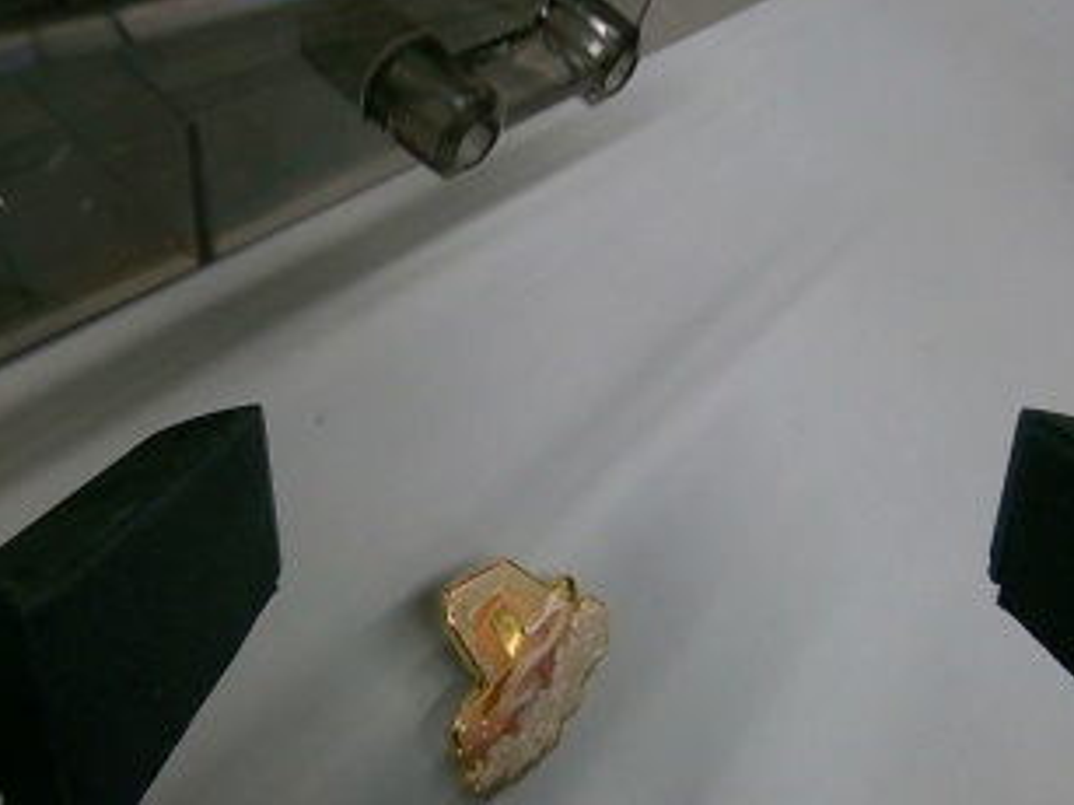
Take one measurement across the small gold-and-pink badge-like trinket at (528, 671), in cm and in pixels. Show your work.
True span ≈ 3.2 cm
Opposite edges: (523, 570), (534, 762)
Span in pixels = sqrt((534 - 523)^2 + (762 - 570)^2) = 192 px
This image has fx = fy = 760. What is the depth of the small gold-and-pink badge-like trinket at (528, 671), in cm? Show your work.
Depth = focal length * true span / span in pixels = 760 * 3.2 / 192 = 12.7 cm
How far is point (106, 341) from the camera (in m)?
0.149
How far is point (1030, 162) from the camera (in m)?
0.297
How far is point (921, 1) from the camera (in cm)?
35.4
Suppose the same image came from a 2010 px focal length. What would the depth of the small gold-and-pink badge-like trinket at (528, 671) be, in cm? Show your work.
Depth = focal length * true span / span in pixels = 2010 * 3.2 / 192 = 33.5 cm
